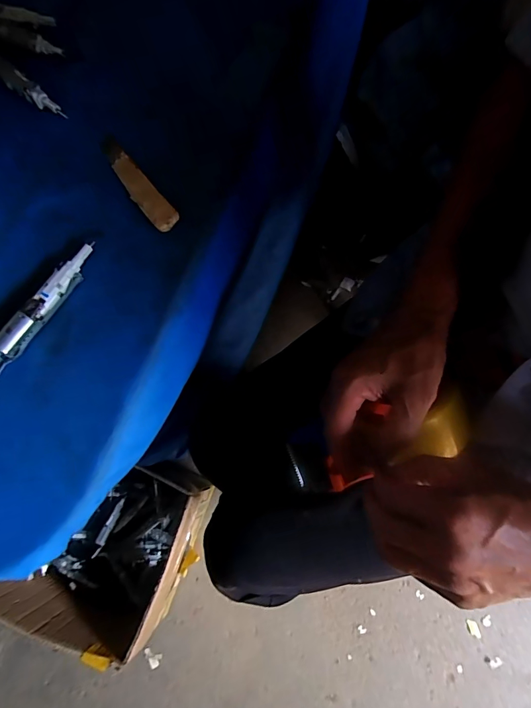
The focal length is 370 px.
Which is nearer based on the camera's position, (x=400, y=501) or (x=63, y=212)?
(x=400, y=501)

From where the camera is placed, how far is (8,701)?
31.37 inches

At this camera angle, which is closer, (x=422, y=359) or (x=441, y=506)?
(x=441, y=506)

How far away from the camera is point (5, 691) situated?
80.1cm

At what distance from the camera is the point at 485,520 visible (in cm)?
22.3

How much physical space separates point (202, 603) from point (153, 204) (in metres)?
0.829

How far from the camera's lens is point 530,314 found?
0.270 meters

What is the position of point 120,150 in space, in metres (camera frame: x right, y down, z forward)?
(-0.133, -0.190, 0.349)

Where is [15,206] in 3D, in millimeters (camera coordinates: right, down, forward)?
(-225, -134, 346)

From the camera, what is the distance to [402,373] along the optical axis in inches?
10.82

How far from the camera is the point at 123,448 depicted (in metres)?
0.300

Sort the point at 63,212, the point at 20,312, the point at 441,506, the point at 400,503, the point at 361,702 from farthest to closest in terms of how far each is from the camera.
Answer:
the point at 361,702, the point at 63,212, the point at 20,312, the point at 400,503, the point at 441,506

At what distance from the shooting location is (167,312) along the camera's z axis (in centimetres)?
31.0

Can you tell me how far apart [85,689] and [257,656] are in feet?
1.178

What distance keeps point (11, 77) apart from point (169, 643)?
96.9cm

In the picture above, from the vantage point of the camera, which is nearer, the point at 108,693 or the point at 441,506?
the point at 441,506

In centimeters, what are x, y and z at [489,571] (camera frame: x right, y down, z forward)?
(13.7, 13.2, 22.4)

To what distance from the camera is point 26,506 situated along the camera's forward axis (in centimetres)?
27.7

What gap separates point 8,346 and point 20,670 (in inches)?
35.34

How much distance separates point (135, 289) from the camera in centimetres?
31.7

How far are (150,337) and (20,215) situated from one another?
0.173m

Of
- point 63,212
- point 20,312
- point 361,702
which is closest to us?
point 20,312

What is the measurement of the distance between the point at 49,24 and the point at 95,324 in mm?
332
